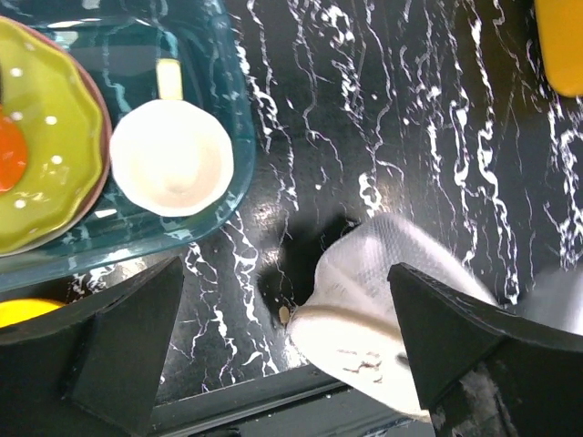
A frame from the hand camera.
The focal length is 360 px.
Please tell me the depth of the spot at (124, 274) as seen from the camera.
35.1 cm
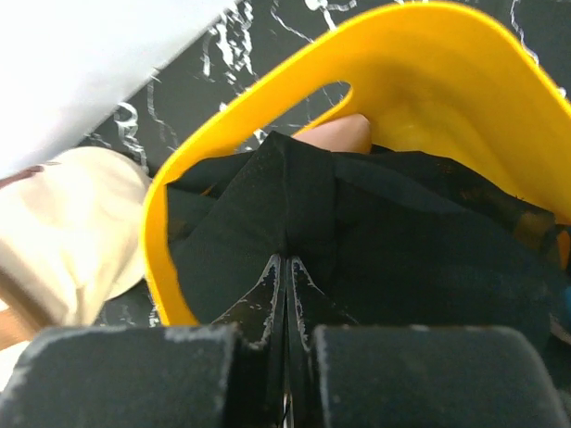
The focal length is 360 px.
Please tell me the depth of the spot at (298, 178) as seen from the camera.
14.4 cm
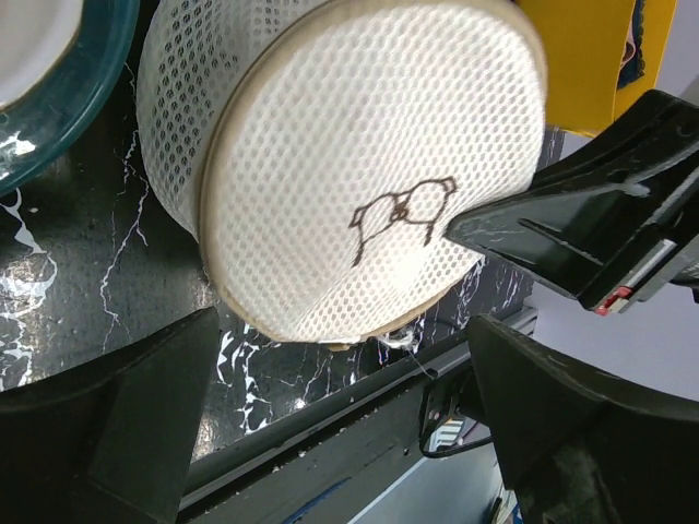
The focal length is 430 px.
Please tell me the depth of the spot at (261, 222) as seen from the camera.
15.2 cm
